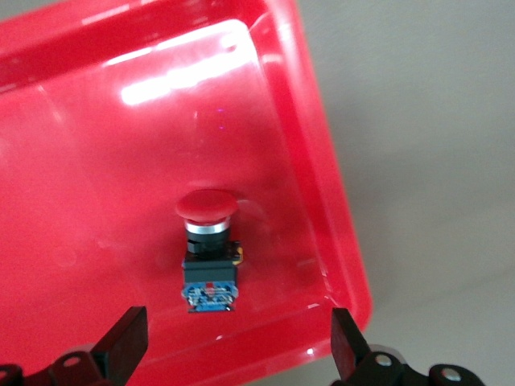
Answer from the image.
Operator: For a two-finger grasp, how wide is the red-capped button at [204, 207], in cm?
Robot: roughly 4.0 cm
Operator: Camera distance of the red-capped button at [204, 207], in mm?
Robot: It's about 202 mm away.
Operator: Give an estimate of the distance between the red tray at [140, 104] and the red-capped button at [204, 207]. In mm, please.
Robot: 76 mm
